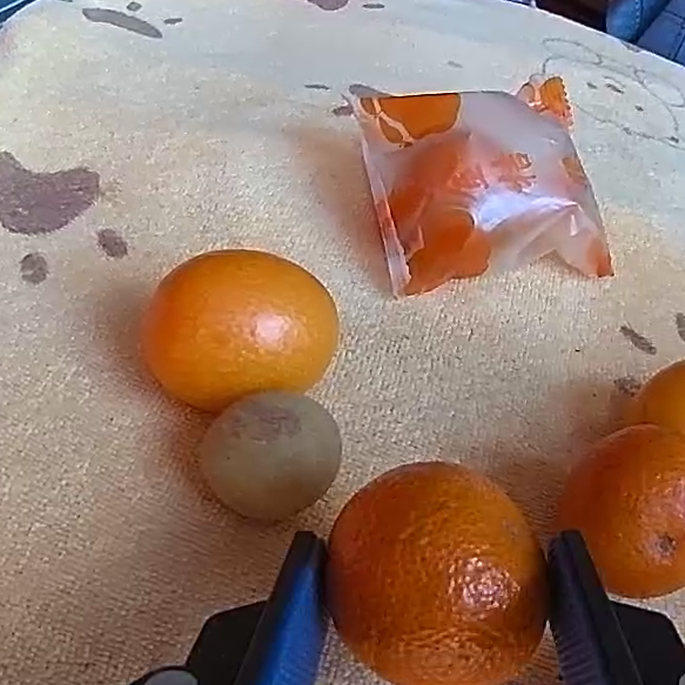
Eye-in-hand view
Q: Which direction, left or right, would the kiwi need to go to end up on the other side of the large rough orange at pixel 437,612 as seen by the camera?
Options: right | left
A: right
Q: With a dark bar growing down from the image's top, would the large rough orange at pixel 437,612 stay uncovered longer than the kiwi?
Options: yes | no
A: yes
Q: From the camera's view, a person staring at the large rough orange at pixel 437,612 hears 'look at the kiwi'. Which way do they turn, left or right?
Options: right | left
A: left
